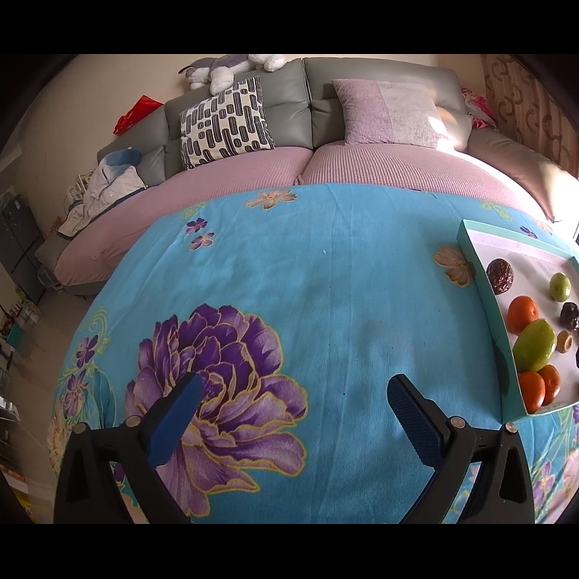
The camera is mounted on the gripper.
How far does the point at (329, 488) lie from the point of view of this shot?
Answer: 0.106m
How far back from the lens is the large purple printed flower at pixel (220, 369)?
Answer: 0.171m
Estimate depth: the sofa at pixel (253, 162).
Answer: 0.575m
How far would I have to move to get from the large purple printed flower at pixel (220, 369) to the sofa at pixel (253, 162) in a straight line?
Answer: 0.652m
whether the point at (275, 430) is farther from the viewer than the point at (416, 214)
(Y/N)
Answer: N
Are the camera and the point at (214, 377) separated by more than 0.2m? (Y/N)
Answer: N
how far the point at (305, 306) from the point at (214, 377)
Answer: 0.101m
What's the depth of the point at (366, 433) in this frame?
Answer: 0.125m
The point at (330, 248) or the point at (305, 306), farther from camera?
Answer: the point at (330, 248)
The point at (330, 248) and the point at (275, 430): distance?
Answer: 0.195m
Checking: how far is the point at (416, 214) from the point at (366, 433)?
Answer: 0.291m
